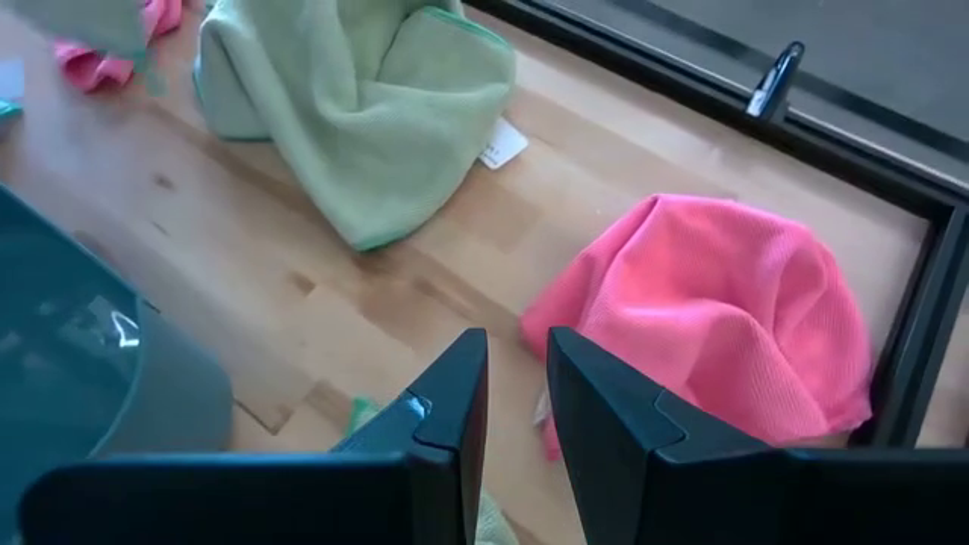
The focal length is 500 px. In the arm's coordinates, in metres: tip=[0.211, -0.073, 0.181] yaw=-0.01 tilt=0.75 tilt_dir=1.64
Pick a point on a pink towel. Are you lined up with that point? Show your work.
Pink towel: pixel (727, 305)
Going straight down, the gripper lands at: (520, 429)
Gap right in the image ≈ 0.116 m
Gap up in the image ≈ 0.064 m
Image right, in the arm's axes = (cos(yaw), sin(yaw)) = (cos(-0.01), sin(-0.01)) = (1.000, -0.010)
Image up, in the arm's axes = (-sin(yaw), cos(yaw)) = (0.010, 1.000)
Move = gap right × image right + gap up × image up = 0.116 × (1.000, -0.010) + 0.064 × (0.010, 1.000) = (0.117, 0.063) m
Goal = tip + move = (0.211, -0.073) + (0.117, 0.063) = (0.328, -0.010) m
Distance to move = √(0.117² + 0.063²) = 0.133 m
Lined up (within 0.02 m)? 0.133 ≥ 0.02, so no
